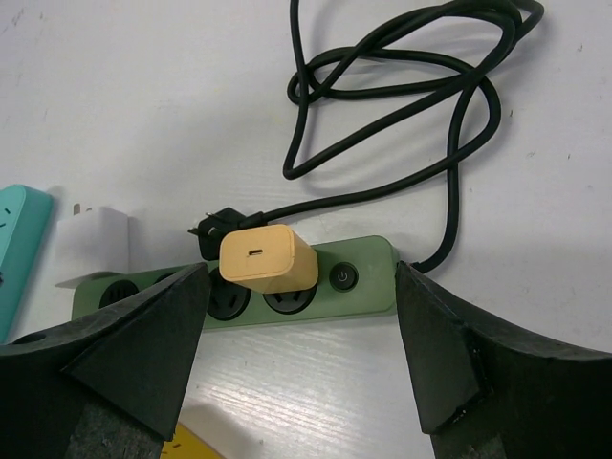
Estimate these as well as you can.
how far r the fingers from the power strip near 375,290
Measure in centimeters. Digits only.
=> 8.1
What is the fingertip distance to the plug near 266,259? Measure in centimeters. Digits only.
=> 4.7
